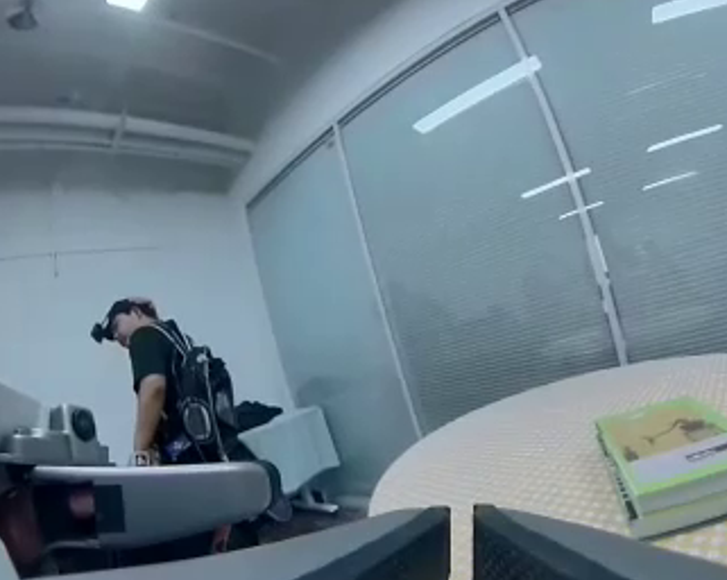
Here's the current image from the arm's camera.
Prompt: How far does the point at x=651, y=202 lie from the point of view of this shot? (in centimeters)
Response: 94 centimeters

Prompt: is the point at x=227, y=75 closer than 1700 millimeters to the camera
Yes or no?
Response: no

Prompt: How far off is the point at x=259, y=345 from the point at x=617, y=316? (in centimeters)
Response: 231 centimeters

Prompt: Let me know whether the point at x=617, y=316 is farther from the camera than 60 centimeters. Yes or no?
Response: yes

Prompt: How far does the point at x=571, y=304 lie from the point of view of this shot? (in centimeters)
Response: 116 centimeters

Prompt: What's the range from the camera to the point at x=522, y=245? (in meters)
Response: 1.30 meters

